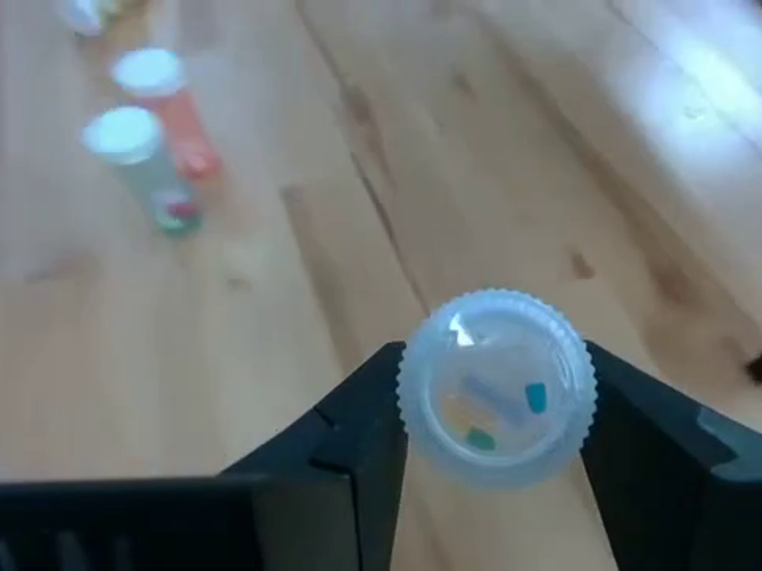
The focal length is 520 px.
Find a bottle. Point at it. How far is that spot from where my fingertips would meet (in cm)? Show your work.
Where the fingertips would meet: pixel (503, 369), depth ≈ 10.9 cm
Bottle: pixel (123, 135), depth ≈ 20.6 cm
Ahead = object depth − fingertip depth = 20.6 − 10.9 = 9.7 cm
Right of the fingertips ≈ -14.3 cm
Down from the fingertips ≈ -7.7 cm
Distance = √(ahead² + right² + down²) = √(9.7² + (-14.3)² + (-7.7)²) = 18.9 cm
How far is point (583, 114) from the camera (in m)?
0.316
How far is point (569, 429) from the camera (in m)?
0.083
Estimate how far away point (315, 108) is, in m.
0.306
